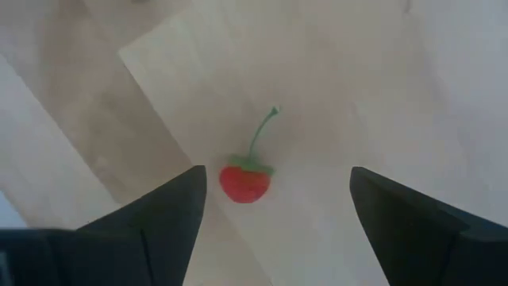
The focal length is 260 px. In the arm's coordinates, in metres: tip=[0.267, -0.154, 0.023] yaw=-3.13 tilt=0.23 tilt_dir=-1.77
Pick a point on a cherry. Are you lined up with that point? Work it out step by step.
Cherry: at (244, 183)
Going straight down, the gripper lands at: (269, 169)
Gap right in the image ≈ -0.013 m
Gap up in the image ≈ -0.007 m
Image right, in the arm's axes = (cos(yaw), sin(yaw)) = (cos(-3.13), sin(-3.13)) = (-1.000, -0.012)
Image up, in the arm's axes = (-sin(yaw), cos(yaw)) = (0.012, -1.000)
Move = gap right × image right + gap up × image up = -0.013 × (-1.000, -0.012) + (-0.007) × (0.012, -1.000) = (0.013, 0.007) m
Goal = tip + move = (0.267, -0.154) + (0.013, 0.007) = (0.280, -0.147) m
Length of the move = √(0.013² + 0.007²) = 0.015 m
Lined up (within 0.02 m)? 0.015 < 0.02, so yes
